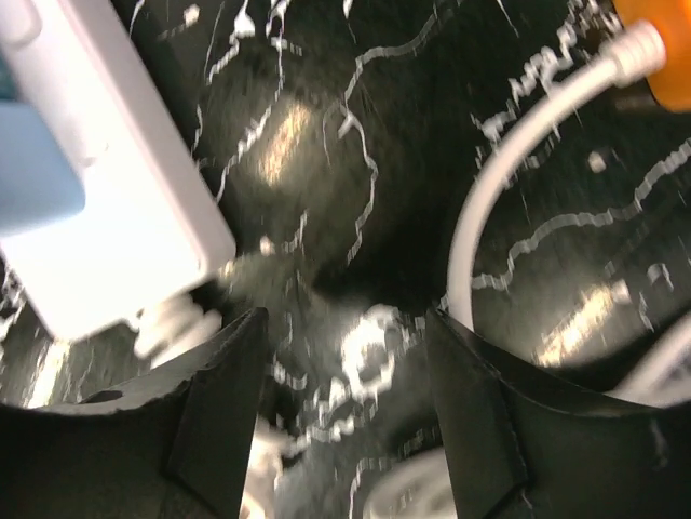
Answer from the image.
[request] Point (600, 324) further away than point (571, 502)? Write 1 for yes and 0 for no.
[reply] 1
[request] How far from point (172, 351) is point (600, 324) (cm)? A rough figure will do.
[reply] 17 centimeters.
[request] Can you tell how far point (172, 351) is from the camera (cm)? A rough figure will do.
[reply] 17 centimeters.
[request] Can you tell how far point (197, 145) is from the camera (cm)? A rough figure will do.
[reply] 17 centimeters.
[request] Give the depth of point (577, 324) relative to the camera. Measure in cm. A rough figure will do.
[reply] 16 centimeters.
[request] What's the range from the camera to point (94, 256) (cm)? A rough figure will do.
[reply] 15 centimeters.
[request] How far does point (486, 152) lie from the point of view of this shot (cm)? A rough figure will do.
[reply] 15 centimeters.
